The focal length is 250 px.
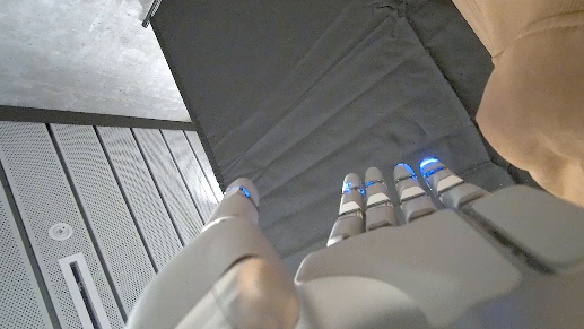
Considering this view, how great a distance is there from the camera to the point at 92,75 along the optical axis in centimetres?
132.1

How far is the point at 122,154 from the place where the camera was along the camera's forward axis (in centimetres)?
156.1

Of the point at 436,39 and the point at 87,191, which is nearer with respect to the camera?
the point at 436,39

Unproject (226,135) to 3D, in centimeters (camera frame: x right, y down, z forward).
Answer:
(-23.7, -10.0, 95.1)

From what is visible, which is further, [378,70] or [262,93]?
[262,93]

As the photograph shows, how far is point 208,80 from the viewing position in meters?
0.993

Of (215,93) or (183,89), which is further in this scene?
(183,89)

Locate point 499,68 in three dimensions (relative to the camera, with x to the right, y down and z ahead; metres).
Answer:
(0.134, -0.057, 0.150)

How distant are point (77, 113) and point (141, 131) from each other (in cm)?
33.3

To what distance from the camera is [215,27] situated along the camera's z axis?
954mm

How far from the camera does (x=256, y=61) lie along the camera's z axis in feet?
2.803

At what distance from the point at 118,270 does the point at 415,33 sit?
1487 mm

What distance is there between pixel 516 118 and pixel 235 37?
914 mm

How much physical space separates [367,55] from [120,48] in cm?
121.3

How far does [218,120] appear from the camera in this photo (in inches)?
38.19

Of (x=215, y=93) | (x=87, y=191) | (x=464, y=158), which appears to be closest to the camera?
(x=464, y=158)

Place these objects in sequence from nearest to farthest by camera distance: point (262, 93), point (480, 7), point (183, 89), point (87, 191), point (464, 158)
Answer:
point (480, 7) → point (464, 158) → point (262, 93) → point (183, 89) → point (87, 191)

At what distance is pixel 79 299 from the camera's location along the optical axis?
1.086m

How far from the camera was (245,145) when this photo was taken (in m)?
0.904

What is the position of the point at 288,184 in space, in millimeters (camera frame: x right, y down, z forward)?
(-7, 61, 820)

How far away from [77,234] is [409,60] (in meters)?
1.466

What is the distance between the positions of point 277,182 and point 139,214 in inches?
40.07

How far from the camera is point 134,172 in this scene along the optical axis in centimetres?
156.0
